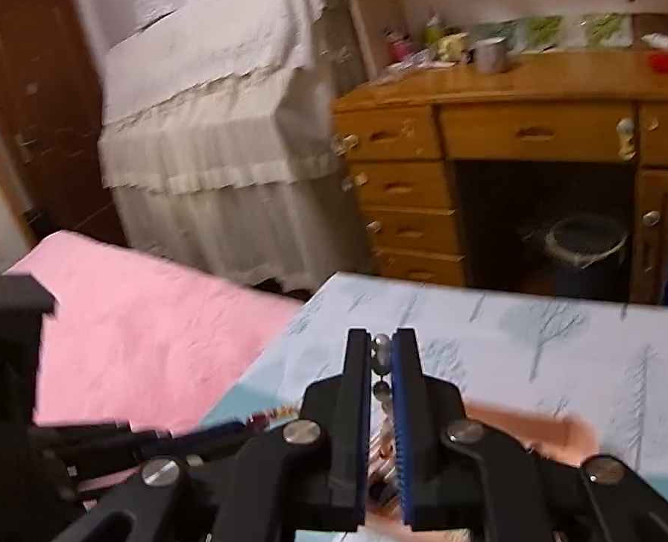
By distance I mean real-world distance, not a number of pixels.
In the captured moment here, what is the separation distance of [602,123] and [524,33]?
0.64 m

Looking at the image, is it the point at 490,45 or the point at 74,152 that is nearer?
the point at 490,45

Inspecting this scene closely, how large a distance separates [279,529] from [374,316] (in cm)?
50.4

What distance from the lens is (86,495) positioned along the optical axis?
0.476 feet

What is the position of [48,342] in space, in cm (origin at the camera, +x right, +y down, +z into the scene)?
(-75.4, 20.6, 102.1)

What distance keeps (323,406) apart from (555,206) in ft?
4.84

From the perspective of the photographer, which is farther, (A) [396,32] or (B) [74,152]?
(B) [74,152]

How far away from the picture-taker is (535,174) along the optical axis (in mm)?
1368

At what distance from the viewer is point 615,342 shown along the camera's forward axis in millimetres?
392

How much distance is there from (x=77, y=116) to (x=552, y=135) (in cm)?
323.2

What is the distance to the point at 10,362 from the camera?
0.369 feet

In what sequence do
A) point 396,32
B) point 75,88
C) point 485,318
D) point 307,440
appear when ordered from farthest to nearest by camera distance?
point 75,88 > point 396,32 > point 485,318 > point 307,440

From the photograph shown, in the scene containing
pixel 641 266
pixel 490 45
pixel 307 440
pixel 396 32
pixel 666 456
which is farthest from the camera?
pixel 396 32

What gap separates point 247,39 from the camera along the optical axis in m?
1.36

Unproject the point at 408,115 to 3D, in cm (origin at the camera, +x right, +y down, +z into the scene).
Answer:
(19.3, -40.6, 112.8)

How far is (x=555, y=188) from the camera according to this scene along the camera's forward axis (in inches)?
53.16

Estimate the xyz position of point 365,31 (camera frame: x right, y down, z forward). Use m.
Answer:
(0.091, -0.768, 1.320)

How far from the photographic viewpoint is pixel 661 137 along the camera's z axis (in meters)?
0.76

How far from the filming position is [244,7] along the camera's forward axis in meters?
1.35

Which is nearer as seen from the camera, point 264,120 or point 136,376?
point 136,376

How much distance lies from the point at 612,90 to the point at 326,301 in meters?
0.75

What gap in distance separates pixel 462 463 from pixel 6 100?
350.2 centimetres

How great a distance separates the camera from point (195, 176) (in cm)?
169.0
